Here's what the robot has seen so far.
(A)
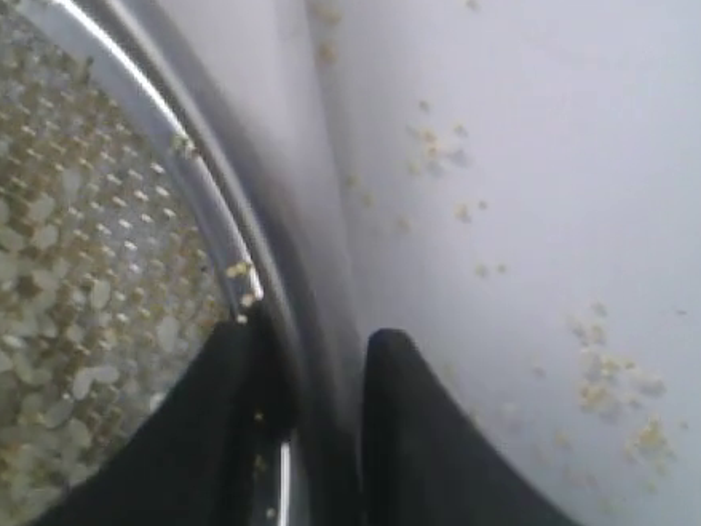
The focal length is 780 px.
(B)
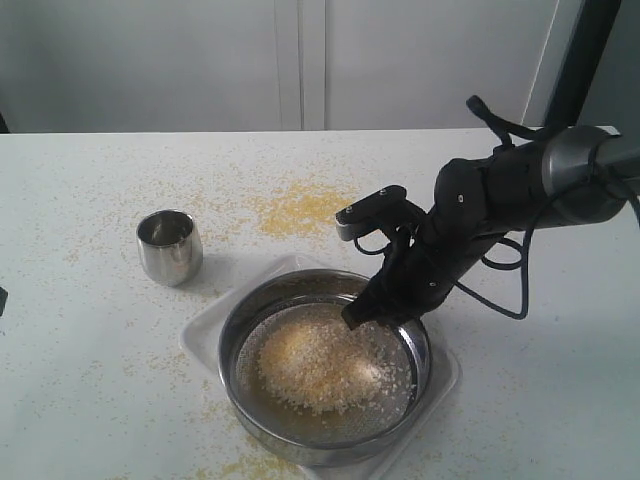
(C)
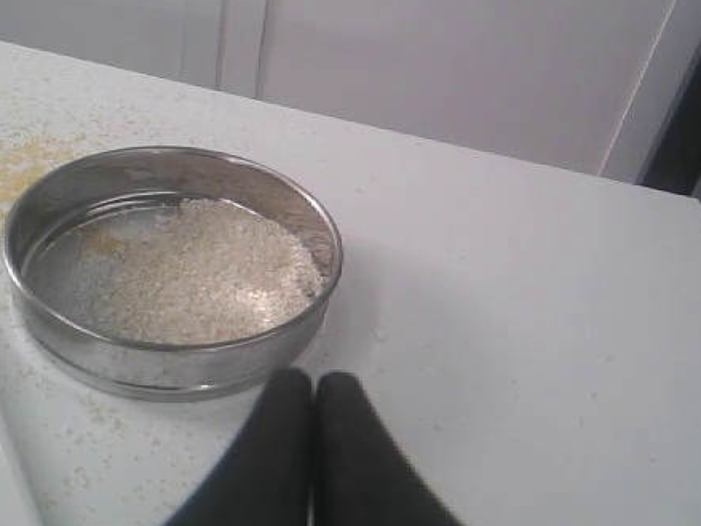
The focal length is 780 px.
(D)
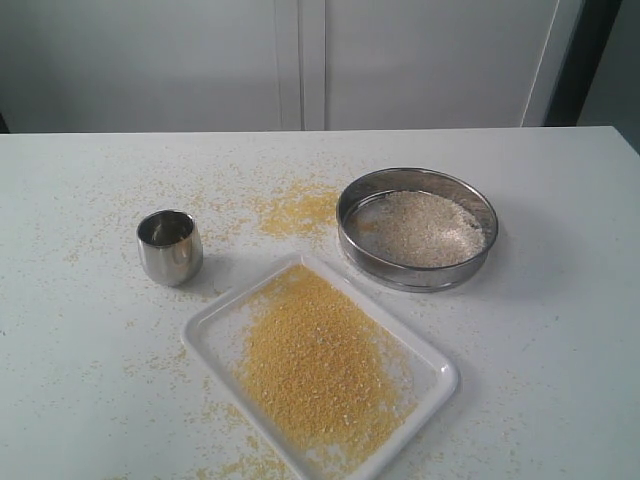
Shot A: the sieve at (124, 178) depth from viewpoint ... 133 mm
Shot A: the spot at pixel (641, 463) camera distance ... 144 mm
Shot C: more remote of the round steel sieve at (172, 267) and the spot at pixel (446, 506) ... The round steel sieve at (172, 267)
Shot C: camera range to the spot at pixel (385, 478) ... 87 mm
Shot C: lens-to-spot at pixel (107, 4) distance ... 1070 mm
